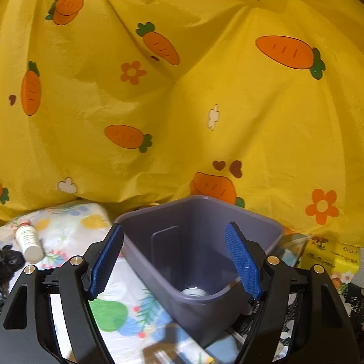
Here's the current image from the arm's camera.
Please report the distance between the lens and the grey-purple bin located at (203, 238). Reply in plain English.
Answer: 42.4 cm, roughly.
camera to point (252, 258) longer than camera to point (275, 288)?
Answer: Yes.
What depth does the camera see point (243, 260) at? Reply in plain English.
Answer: Depth: 8.4 cm.
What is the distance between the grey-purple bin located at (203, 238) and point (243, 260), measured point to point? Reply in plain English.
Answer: 35.6 cm
